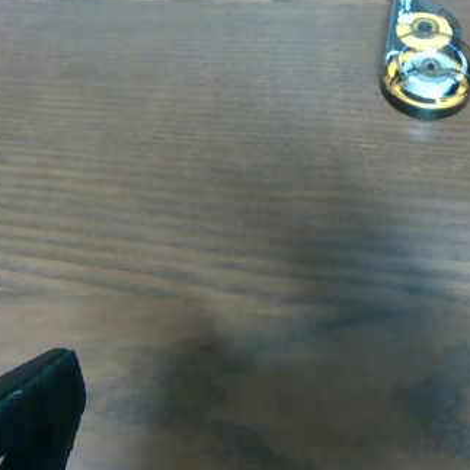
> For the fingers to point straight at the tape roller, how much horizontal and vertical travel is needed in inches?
Right by 2.5 inches / up by 1.2 inches.
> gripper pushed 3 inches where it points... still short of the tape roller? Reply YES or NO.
YES.
